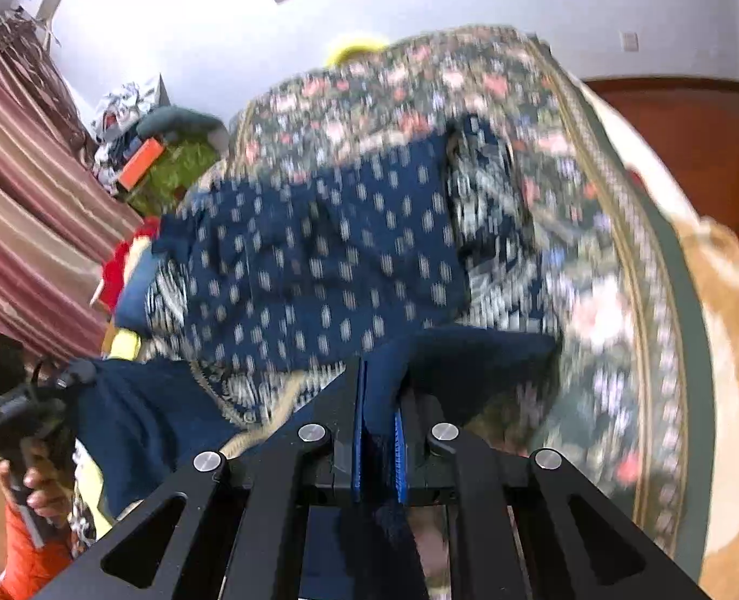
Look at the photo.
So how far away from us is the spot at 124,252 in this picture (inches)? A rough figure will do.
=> 28in.
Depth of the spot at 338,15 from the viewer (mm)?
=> 1001mm.
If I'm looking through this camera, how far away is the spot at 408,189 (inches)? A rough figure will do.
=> 11in.
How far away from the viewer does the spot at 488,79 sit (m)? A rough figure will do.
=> 0.43m.
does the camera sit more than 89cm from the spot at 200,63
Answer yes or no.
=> Yes.
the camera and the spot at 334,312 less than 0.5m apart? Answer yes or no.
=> Yes.
